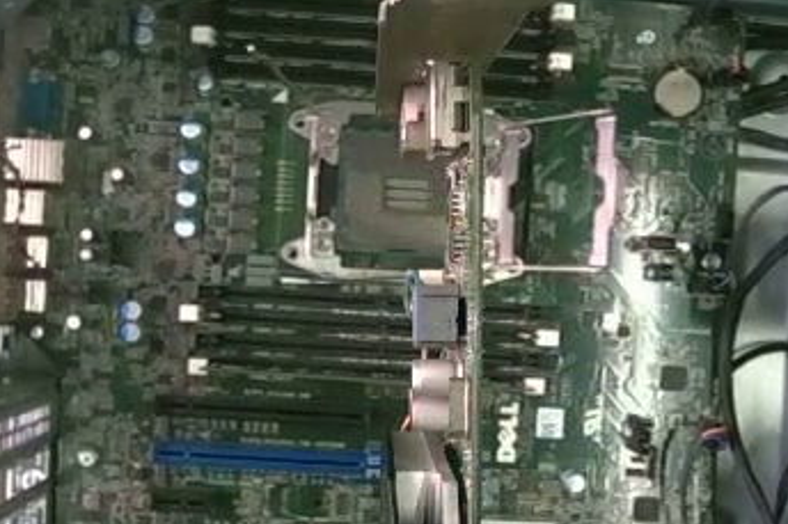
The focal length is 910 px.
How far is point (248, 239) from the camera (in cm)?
38.2
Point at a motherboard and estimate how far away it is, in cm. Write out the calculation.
Position in the image: (239, 236)
Opposite edges: (36, 332), (720, 300)
Size in the image = sqrt((720 - 36)^2 + (332 - 300)^2) = 685 px
Physical size: about 29.4 cm
Distance from the camera = focal length * physical size / size in the image = 910 * 29.4 / 685 = 39.1 cm
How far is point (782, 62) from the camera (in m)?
0.403
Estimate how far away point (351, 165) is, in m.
0.383
